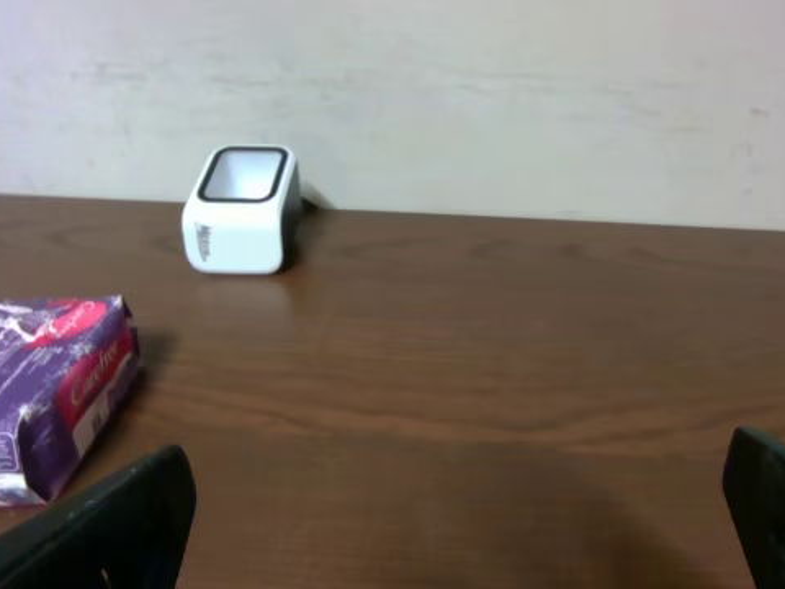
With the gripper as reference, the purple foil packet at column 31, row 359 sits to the left.
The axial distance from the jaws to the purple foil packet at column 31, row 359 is 174 millimetres.
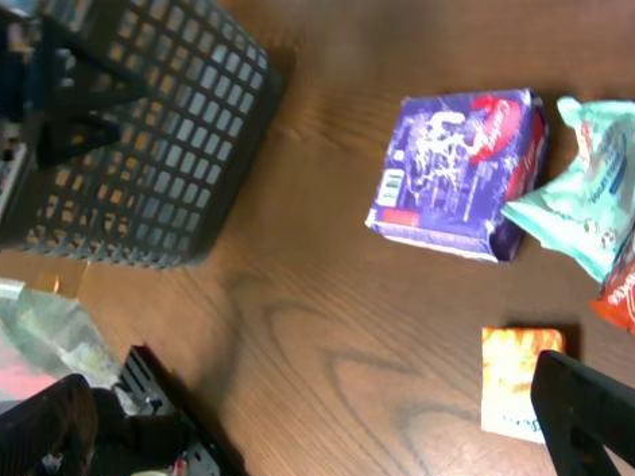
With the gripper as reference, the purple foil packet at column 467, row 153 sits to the right.
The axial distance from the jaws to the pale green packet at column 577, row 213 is 199 millimetres.
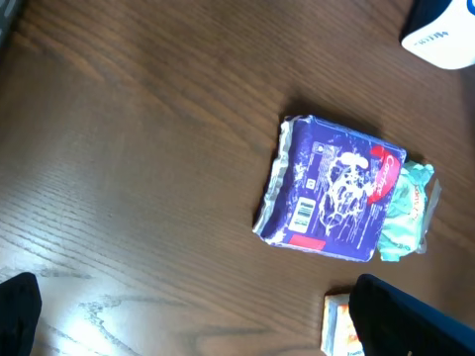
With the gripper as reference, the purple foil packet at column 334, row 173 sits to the right.
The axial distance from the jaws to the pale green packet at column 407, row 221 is 223 millimetres.
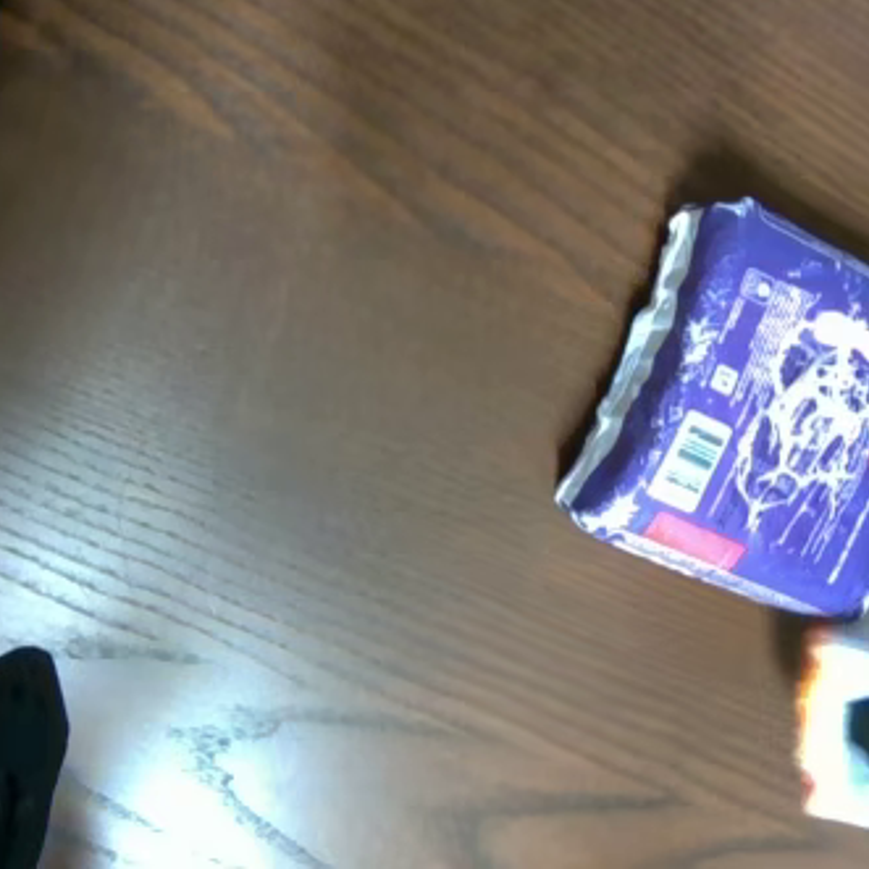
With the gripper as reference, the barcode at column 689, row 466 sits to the right.
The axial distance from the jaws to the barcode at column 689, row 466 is 185 millimetres.
